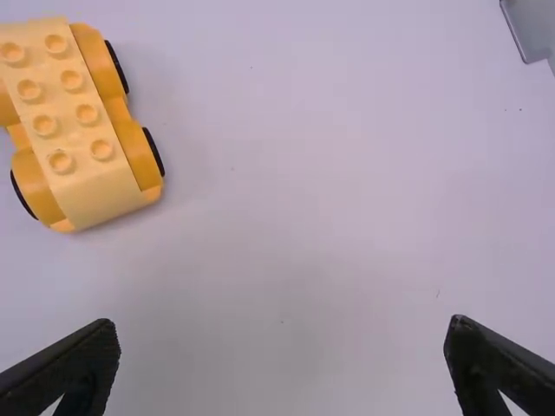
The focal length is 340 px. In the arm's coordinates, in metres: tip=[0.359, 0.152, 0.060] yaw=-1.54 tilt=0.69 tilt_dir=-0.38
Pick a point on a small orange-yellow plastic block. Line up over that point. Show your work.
Small orange-yellow plastic block: at (66, 123)
Going straight down, the gripper lands at: (225, 304)
Offset right in the image ~ -0.074 m
Offset up in the image ~ 0.077 m
Image right, in the arm's axes = (cos(yaw), sin(yaw)) = (cos(-1.54), sin(-1.54)) = (0.031, -1.000)
Image up, in the arm's axes = (-sin(yaw), cos(yaw)) = (1.000, 0.031)
Move = offset right * image right + offset up * image up = -0.074 * (0.031, -1.000) + 0.077 * (1.000, 0.031) = (0.075, 0.076) m
Target = tip + move = (0.359, 0.152) + (0.075, 0.076) = (0.434, 0.228) m
Length of the move = sqrt(0.075**2 + 0.076**2) = 0.107 m
Lined up already (within 0.02 m)? 0.107 >= 0.02, so no
